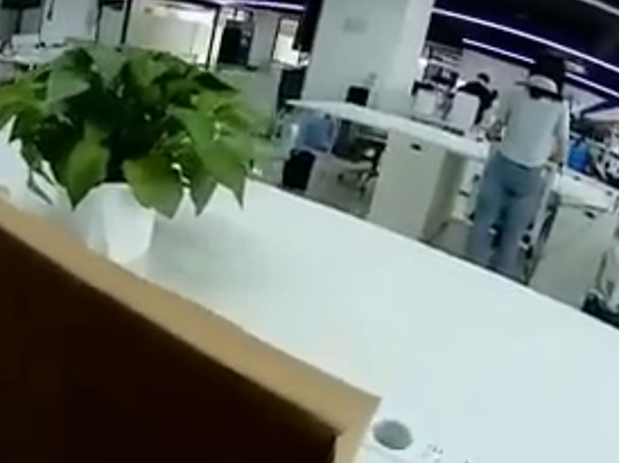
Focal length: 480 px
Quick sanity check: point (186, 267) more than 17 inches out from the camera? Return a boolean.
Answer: True
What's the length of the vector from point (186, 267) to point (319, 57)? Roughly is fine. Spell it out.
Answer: One hundred ninety-six inches
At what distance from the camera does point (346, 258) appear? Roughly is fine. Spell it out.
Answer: Thirty-three inches
